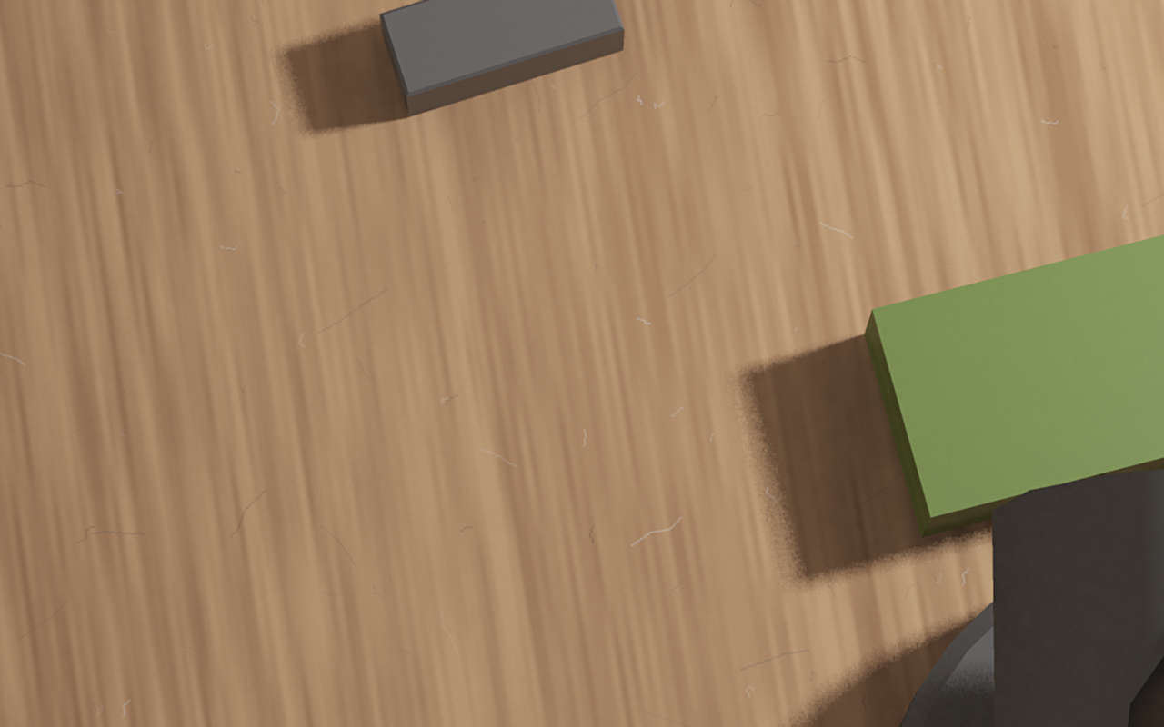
pixel (132, 39) depth value ... 1.02 metres
the block at (491, 44) depth value ... 1.00 metres
pixel (784, 39) depth value ... 1.02 metres
pixel (1010, 26) depth value ... 1.02 metres
pixel (376, 538) depth value ... 0.99 metres
pixel (1134, 608) depth value ... 0.82 metres
